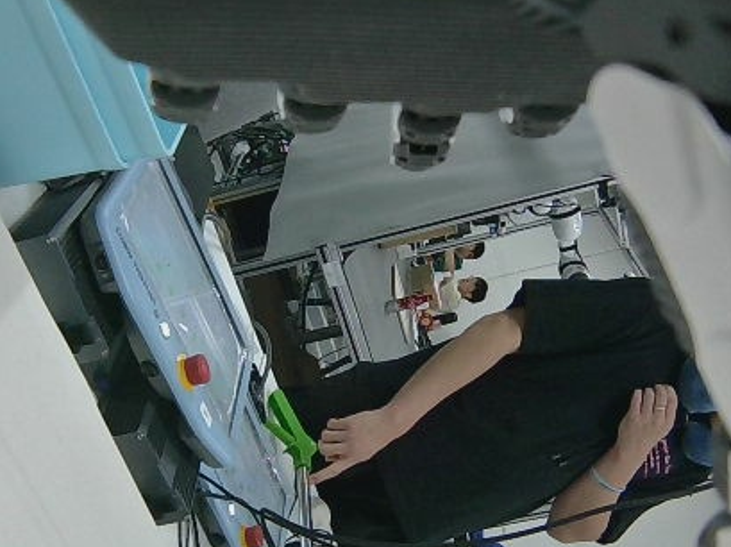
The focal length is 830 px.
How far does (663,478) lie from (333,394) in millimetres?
621

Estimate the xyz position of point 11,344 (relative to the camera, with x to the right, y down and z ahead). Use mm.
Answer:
(-231, 46, 532)

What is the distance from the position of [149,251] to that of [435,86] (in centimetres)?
70.2

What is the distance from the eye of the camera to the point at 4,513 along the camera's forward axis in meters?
0.481

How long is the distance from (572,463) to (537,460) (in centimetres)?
6.3

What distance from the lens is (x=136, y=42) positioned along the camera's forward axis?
0.090 metres

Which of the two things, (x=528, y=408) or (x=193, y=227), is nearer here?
(x=193, y=227)

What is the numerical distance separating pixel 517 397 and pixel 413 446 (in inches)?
8.15

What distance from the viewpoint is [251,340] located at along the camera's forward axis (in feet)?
3.366

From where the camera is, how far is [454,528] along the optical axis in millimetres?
1513

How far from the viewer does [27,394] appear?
53.4 cm

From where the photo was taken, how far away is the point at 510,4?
8.1cm

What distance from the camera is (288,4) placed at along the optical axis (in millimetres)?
83

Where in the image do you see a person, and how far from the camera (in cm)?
[519,417], 144.1 cm

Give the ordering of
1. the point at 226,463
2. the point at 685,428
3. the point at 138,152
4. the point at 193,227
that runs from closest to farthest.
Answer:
the point at 138,152 < the point at 226,463 < the point at 193,227 < the point at 685,428

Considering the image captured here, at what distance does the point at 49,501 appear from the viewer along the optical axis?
1.738ft

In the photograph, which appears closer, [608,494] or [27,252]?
[27,252]

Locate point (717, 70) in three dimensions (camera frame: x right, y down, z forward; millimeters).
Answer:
(32, -18, 76)
